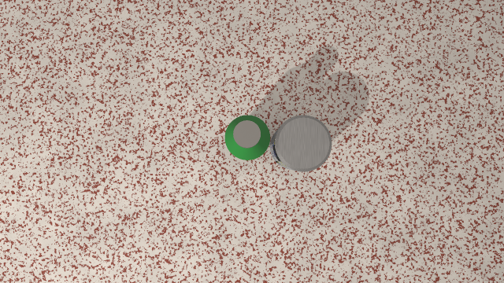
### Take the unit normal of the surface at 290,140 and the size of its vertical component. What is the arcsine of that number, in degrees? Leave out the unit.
90

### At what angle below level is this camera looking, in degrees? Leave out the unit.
86

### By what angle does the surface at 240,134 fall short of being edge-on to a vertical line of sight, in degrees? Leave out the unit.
90

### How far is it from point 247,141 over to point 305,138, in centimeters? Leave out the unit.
9

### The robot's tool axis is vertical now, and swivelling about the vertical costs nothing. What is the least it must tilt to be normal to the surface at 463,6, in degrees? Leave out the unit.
0

